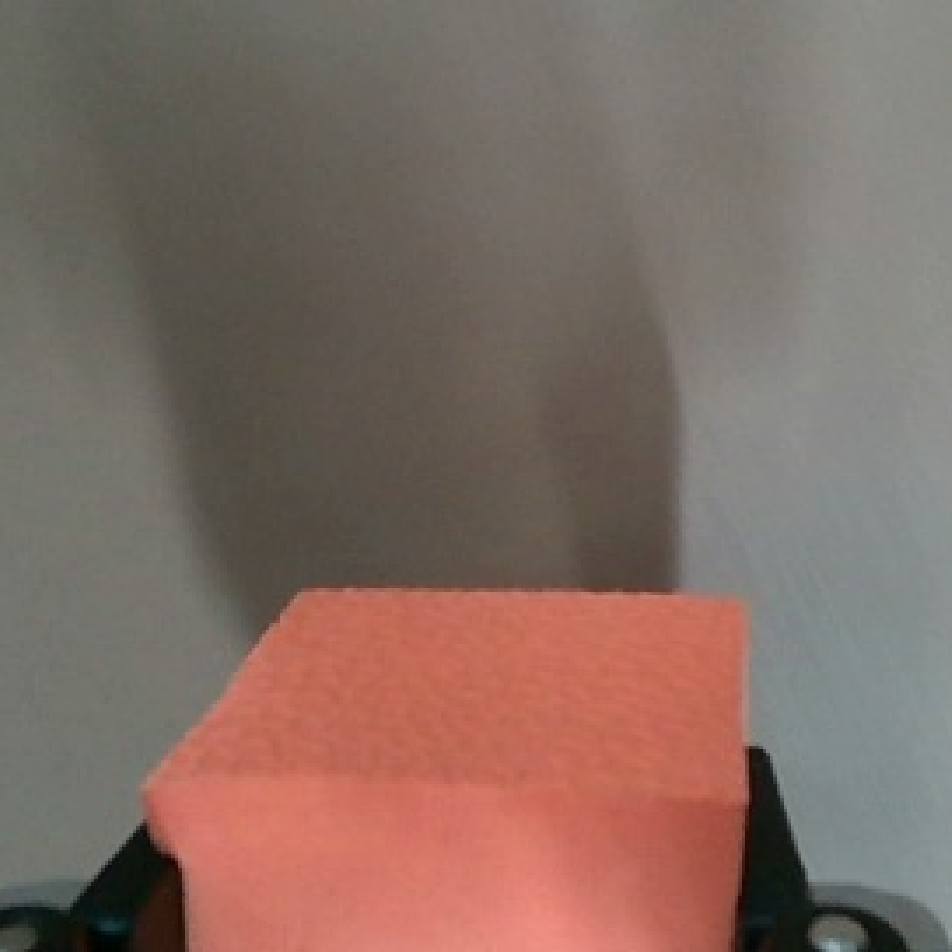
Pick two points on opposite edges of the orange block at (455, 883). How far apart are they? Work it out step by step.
Actual size: about 5.3 cm
Edges: (187, 883), (736, 883)
Size in the image = 736 - 187 = 549 px
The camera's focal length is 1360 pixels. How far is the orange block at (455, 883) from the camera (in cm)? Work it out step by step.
Depth = focal length * actual size / size in the image = 1360 * 5.3 / 549 = 13.1 cm
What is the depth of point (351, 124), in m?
0.191
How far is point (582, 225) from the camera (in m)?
0.194
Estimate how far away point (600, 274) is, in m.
0.196
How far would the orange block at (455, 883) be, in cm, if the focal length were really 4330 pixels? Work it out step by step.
Depth = focal length * actual size / size in the image = 4330 * 5.3 / 549 = 41.8 cm
